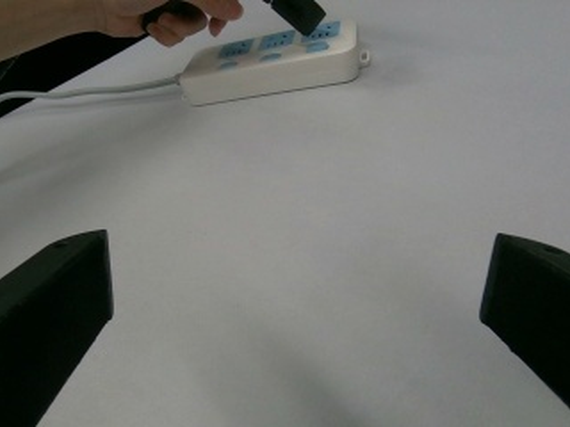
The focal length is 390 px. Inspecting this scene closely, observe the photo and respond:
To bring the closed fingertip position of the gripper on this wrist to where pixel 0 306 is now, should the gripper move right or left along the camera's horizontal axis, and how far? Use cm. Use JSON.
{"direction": "left", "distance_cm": 4.7}

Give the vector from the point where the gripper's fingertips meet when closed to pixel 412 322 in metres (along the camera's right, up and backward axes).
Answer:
(0.057, -0.043, -0.066)

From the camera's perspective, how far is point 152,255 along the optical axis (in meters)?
0.25

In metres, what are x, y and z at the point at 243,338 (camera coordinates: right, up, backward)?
(-0.021, -0.063, -0.193)

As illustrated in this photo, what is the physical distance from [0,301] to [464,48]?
348 millimetres

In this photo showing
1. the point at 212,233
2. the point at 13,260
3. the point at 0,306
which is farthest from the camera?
the point at 13,260

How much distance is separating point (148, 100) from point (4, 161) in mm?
176

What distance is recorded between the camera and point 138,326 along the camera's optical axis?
0.21 metres

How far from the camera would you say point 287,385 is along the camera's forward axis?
0.17 meters

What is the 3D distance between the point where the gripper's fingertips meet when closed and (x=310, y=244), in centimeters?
11.1

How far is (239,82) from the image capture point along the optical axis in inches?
13.54

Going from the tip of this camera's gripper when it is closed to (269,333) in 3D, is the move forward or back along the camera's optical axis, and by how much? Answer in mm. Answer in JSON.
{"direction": "forward", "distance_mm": 78}

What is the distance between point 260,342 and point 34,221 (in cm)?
23.8

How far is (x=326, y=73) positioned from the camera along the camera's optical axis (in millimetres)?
324

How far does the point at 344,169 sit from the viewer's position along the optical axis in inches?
10.10

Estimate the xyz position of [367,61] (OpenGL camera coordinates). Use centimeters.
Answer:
(6.9, 12.8, -33.1)

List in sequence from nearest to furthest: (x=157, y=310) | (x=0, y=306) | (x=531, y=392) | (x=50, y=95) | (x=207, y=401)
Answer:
1. (x=0, y=306)
2. (x=531, y=392)
3. (x=207, y=401)
4. (x=157, y=310)
5. (x=50, y=95)

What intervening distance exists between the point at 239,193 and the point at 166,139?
0.390 feet

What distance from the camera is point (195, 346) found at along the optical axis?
0.20 metres

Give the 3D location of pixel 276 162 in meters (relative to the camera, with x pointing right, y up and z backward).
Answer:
(-0.006, 0.037, -0.280)

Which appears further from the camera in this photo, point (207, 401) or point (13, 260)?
point (13, 260)

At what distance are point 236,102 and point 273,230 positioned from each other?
16.6cm

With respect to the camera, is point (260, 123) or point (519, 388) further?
point (260, 123)

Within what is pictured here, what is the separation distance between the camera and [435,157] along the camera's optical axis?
0.24 m

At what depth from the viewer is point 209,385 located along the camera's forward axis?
0.592 ft

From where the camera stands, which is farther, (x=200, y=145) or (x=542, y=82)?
(x=200, y=145)

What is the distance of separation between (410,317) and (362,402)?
0.04 metres
